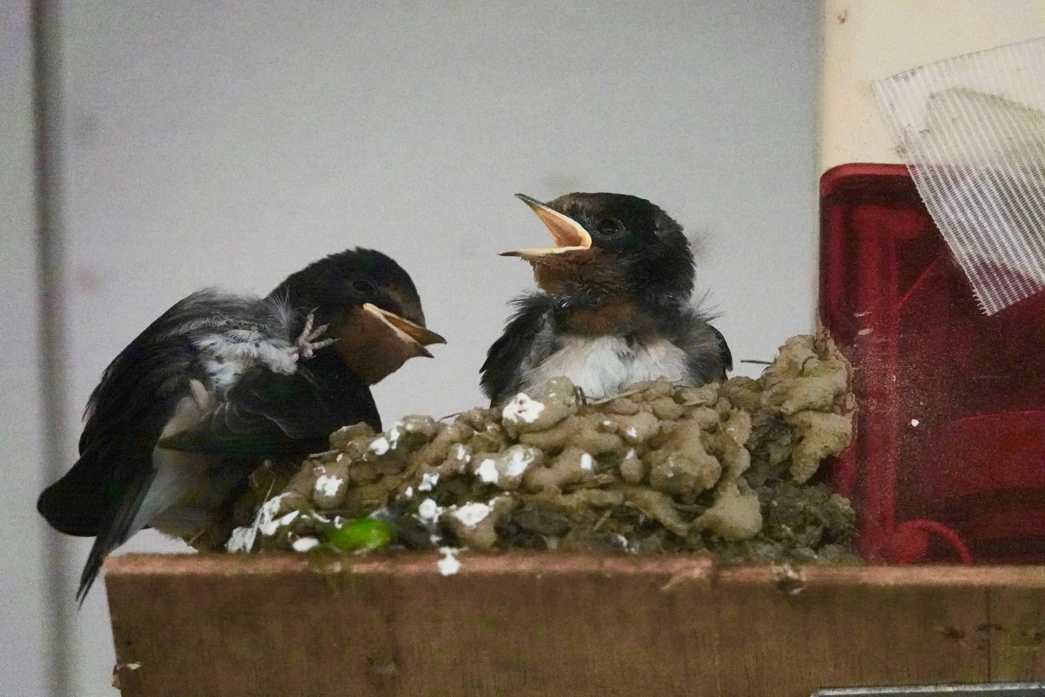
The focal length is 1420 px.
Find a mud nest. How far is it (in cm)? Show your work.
Location: (583, 476)
Endpoints: (197, 544), (844, 444)
Apparent size = sqrt((844 - 197)^2 + (544 - 444)^2) = 655 px
Physical size: about 11.8 cm
Depth = focal length * physical size / apparent size = 1420 * 11.8 / 655 = 25.6 cm
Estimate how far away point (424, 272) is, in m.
0.325
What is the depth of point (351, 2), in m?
0.341
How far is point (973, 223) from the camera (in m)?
0.263
